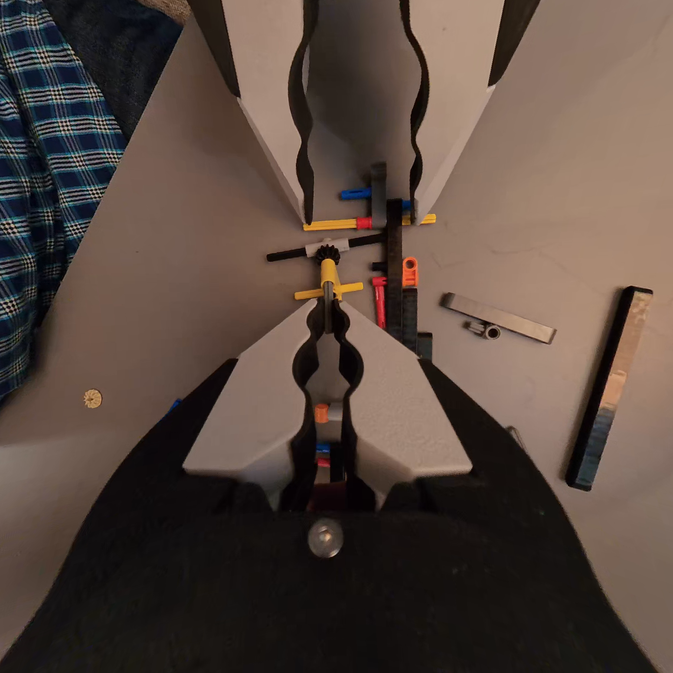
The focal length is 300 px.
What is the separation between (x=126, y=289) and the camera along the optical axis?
0.196 metres

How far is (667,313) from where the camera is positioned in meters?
0.148

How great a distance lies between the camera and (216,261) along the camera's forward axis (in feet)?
0.606

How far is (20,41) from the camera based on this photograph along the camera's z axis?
0.577 feet

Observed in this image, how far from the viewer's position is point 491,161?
0.156m

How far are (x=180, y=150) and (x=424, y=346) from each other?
0.191 metres

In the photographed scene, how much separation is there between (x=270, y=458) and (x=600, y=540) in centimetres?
19.4

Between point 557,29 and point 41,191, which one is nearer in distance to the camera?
point 557,29

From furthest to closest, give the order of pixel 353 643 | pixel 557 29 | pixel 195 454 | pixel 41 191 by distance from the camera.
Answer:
pixel 41 191, pixel 557 29, pixel 195 454, pixel 353 643

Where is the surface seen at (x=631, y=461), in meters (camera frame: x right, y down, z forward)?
(0.148, 0.062, 0.155)

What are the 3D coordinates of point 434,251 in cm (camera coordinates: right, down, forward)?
(5.3, -4.7, 16.4)

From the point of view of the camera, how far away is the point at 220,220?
0.598ft

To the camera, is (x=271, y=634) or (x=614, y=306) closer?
(x=271, y=634)

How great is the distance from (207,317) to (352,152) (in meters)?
0.131

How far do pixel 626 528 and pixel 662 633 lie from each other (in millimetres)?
56

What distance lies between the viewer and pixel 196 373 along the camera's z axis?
0.631ft

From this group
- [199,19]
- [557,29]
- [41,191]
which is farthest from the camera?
[41,191]

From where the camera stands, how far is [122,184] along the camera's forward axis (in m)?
0.191

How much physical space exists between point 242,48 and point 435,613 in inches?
5.80

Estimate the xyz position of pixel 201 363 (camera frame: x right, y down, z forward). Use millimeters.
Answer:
(-88, 17, 191)

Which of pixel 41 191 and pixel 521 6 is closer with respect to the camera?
pixel 521 6

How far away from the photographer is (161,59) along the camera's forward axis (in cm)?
20.7
